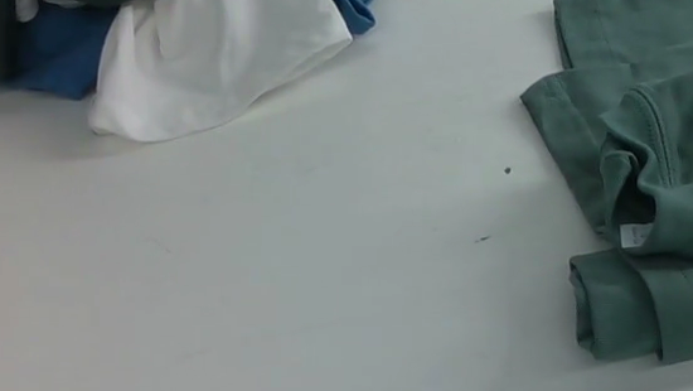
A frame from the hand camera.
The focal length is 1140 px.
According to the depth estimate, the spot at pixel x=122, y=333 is 51.5 centimeters from the camera.
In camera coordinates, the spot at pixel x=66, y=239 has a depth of 57.3 centimeters.
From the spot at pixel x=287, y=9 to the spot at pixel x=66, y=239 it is 16.4 centimeters.
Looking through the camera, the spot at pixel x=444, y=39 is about 62.8 centimeters away.
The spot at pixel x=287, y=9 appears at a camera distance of 61.1 centimeters.
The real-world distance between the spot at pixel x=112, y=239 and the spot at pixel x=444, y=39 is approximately 20.8 centimeters.
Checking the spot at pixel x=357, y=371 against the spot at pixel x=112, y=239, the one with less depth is the spot at pixel x=357, y=371.
